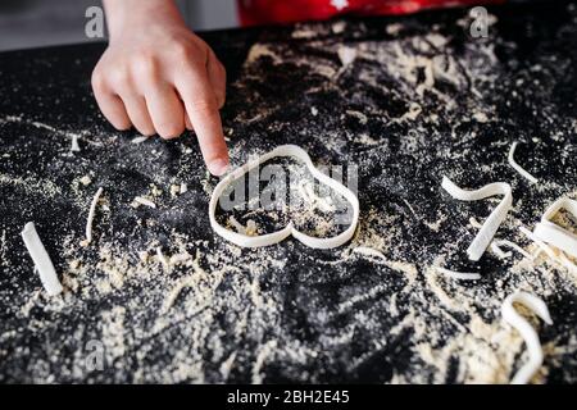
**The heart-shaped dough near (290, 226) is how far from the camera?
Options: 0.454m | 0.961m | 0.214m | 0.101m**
0.454m

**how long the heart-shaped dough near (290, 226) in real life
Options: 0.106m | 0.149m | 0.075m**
0.075m

